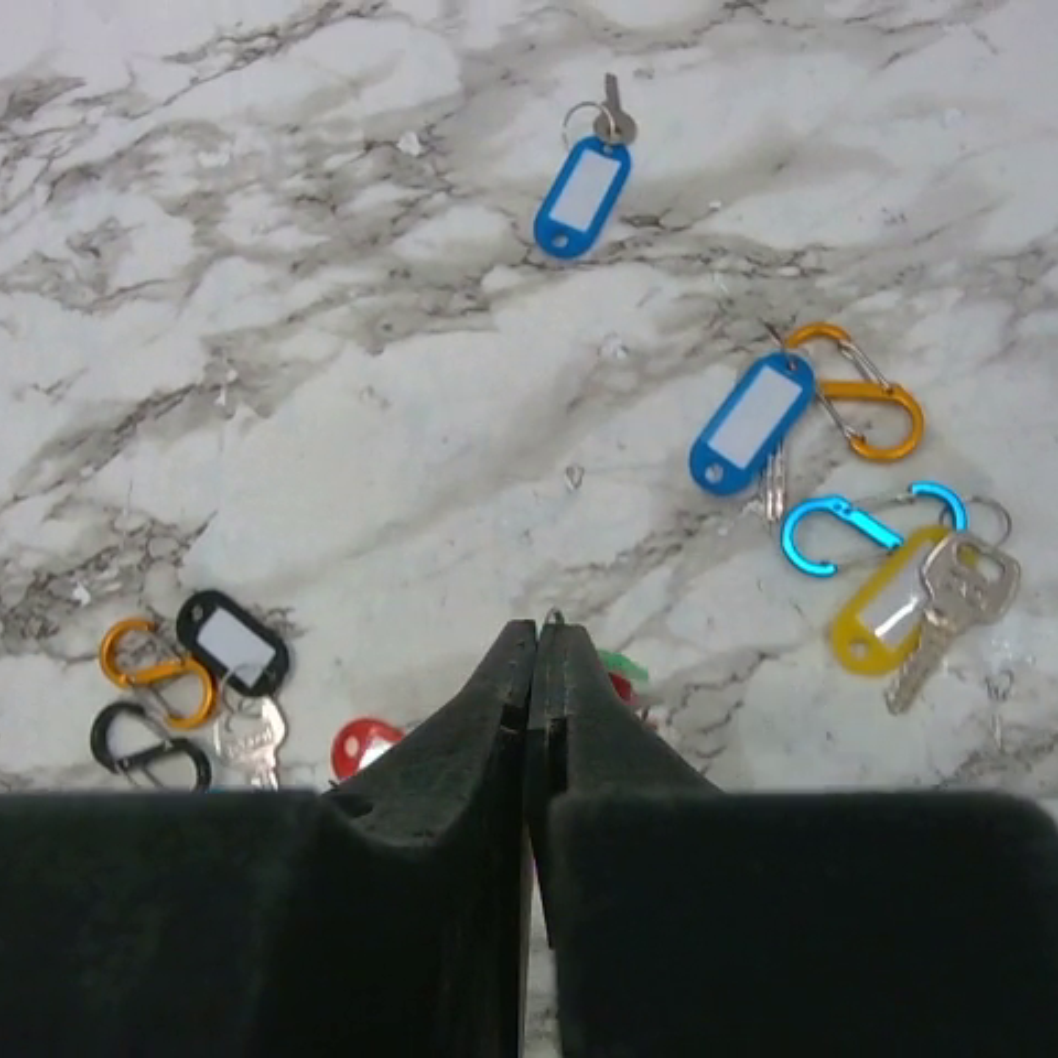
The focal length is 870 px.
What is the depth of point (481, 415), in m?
0.290
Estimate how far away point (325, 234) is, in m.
0.325
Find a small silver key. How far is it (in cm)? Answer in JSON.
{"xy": [247, 739], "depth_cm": 28.0}
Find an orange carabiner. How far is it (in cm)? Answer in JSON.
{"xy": [873, 386], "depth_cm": 25.7}
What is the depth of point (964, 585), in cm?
23.9
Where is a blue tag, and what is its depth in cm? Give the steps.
Position in the image: (574, 210)
Endpoints: (556, 183), (610, 212)
Size in the image = √((610 - 556)² + (212 - 183)²) = 61 px
Actual size ≈ 2.2 cm
Distance = focal length · actual size / size in the image = 870 · 2.2 / 61 = 31.4 cm
